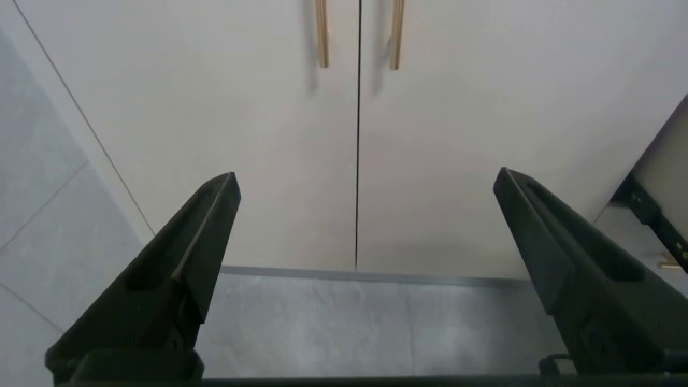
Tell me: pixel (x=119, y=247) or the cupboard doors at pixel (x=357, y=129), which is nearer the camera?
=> The cupboard doors at pixel (x=357, y=129)
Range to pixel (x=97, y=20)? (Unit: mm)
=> 380 mm
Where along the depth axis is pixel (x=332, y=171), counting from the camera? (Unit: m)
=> 0.514 m
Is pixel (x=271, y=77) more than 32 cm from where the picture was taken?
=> Yep
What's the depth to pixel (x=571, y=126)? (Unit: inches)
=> 17.7 in
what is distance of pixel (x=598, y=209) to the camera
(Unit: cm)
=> 55.1 cm
